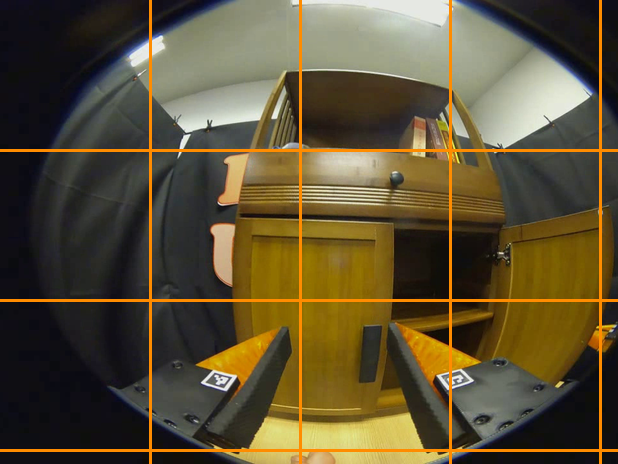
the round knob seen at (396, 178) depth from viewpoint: 33.1 cm
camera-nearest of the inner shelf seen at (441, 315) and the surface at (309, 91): the inner shelf seen at (441, 315)
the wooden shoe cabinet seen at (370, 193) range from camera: 34.5 cm
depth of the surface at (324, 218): 35.2 cm
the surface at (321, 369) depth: 31.7 cm
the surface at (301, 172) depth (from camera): 36.7 cm
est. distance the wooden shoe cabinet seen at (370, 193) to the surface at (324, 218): 9.7 cm
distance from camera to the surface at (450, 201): 32.8 cm
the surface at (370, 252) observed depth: 34.0 cm
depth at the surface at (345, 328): 32.4 cm
